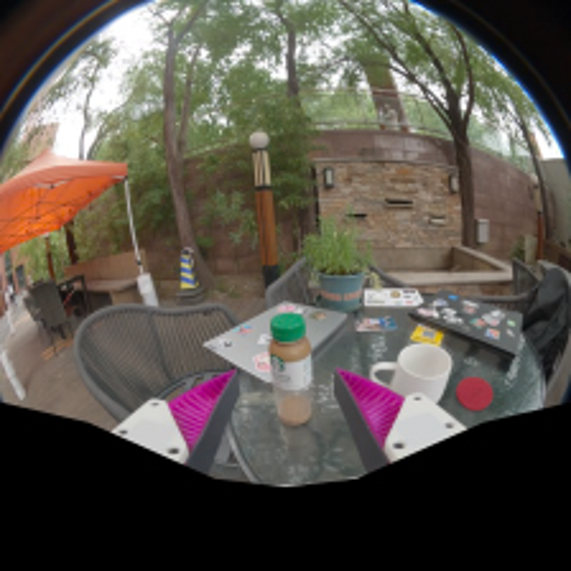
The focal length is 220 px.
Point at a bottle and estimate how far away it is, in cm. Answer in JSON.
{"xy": [289, 350], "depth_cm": 24.8}
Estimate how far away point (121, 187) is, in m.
2.555
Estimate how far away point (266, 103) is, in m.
2.363
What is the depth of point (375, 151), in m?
2.971
